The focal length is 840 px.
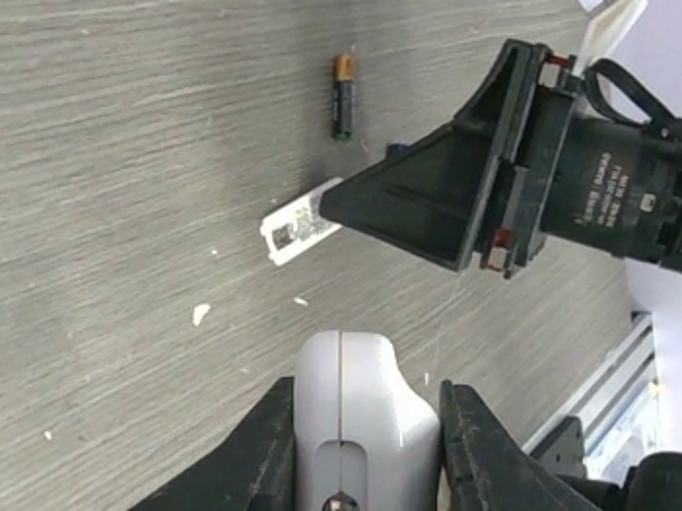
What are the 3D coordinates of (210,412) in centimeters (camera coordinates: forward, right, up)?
(36.3, -5.6, -6.8)

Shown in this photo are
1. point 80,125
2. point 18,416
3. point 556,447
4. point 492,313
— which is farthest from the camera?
point 556,447

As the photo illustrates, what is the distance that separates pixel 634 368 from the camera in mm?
780

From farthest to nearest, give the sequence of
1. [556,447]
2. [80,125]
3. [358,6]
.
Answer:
1. [556,447]
2. [358,6]
3. [80,125]

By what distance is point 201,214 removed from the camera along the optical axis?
36.1cm

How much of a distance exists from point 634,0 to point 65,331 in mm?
265

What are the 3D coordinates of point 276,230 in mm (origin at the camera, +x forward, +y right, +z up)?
(398, -30, 11)

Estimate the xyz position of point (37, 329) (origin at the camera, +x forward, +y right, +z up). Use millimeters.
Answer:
(300, -107, -26)

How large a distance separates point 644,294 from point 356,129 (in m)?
0.470

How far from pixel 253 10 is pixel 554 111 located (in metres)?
0.144

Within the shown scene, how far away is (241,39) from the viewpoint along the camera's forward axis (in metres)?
0.381

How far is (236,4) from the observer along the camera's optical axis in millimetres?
379

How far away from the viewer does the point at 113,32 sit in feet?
1.072

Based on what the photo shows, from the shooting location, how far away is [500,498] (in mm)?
88

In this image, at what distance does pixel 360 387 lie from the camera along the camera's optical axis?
11.5 centimetres

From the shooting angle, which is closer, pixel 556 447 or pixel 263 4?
pixel 263 4

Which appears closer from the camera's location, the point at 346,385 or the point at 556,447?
the point at 346,385

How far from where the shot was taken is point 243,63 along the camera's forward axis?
1.256ft

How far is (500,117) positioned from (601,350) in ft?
1.429

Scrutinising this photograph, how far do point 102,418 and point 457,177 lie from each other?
17.8 cm

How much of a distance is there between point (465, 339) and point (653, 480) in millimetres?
151

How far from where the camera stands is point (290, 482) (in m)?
0.108

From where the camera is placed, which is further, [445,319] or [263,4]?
[445,319]
